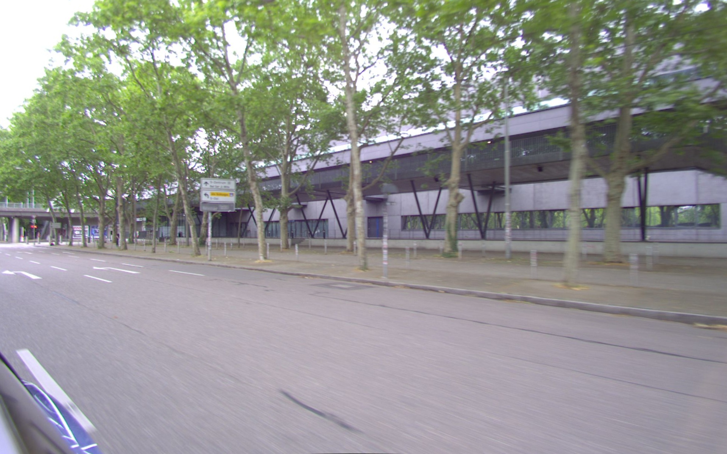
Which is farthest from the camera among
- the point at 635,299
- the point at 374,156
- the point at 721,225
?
the point at 374,156

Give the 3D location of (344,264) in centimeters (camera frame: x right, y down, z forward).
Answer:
(-64, 185, 1854)

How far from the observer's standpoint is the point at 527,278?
12.2 metres

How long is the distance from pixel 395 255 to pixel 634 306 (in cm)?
1676

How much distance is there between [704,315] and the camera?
281 inches

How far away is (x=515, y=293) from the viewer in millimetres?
9535

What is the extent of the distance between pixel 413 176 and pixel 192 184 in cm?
3109

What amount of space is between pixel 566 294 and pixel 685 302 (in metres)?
2.26

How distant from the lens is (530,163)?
2343 centimetres

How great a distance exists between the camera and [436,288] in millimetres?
10869

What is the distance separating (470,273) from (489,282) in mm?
2309

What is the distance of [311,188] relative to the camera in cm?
3339

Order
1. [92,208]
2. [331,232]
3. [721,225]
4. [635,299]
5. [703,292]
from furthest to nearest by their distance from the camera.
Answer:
[92,208] > [331,232] > [721,225] > [703,292] > [635,299]

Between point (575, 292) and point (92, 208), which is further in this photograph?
point (92, 208)

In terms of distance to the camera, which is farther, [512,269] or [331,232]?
[331,232]

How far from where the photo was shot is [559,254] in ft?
72.9

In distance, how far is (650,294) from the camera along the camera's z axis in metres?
9.15

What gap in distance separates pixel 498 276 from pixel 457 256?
697 centimetres

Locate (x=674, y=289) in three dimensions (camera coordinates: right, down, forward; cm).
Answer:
(802, 158, 958)

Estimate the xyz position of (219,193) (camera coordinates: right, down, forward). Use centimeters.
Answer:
(-805, -185, 2202)

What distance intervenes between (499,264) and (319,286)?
9.35 m

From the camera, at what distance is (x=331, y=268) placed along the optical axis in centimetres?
1704

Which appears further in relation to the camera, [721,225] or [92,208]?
[92,208]
